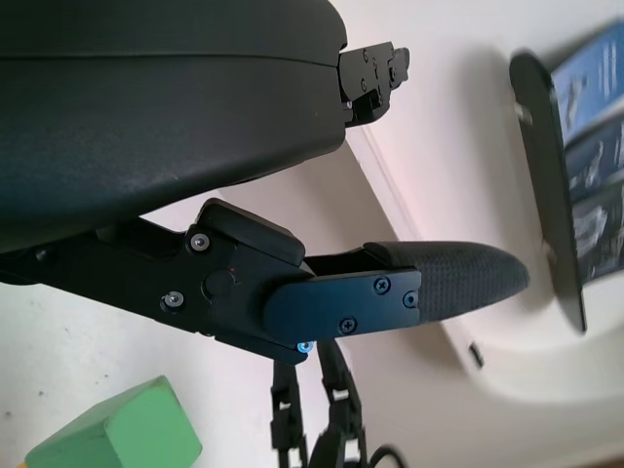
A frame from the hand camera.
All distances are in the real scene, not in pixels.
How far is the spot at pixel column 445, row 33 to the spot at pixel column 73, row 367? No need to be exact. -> 56 centimetres
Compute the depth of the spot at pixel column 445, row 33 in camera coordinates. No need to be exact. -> 51 centimetres
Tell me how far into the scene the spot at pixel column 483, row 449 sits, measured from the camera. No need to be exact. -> 98 centimetres
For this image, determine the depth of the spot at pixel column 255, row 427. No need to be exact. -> 44 centimetres
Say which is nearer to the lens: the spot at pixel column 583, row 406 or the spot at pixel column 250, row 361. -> the spot at pixel column 250, row 361
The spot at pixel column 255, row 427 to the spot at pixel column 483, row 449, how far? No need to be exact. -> 82 centimetres
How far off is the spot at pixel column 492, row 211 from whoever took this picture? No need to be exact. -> 67 centimetres
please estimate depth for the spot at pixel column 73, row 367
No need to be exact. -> 28 centimetres
